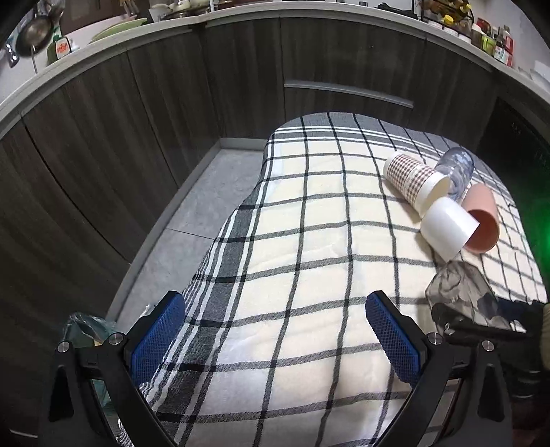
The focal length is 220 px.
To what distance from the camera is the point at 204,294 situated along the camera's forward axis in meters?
0.210

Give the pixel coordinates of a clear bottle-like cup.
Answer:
[456,170]

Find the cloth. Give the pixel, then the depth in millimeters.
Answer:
(306, 259), 236 millimeters

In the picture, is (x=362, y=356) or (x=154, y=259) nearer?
(x=362, y=356)

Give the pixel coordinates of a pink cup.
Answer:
[481, 218]

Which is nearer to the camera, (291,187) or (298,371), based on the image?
(298,371)

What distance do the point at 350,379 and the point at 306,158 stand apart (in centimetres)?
31.9

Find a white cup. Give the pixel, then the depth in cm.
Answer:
(447,226), 19.3 cm

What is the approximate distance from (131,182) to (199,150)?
0.455 metres

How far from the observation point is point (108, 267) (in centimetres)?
57.6

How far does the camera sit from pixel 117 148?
0.534m

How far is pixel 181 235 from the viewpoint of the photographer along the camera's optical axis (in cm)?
87.3

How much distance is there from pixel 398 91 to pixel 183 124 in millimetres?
945

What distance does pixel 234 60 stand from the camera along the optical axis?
78.8 cm

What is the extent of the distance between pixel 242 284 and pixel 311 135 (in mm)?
313

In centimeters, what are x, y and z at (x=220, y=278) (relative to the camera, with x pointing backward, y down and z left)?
(-22.6, 5.9, 5.9)

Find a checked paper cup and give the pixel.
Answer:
(414, 183)

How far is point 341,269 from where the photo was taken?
0.227 m

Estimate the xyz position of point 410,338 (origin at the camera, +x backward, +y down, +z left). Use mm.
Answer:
(-64, 44, -52)

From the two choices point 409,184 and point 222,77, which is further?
point 222,77

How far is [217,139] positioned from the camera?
3.794 feet

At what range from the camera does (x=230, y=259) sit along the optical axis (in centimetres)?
24.1
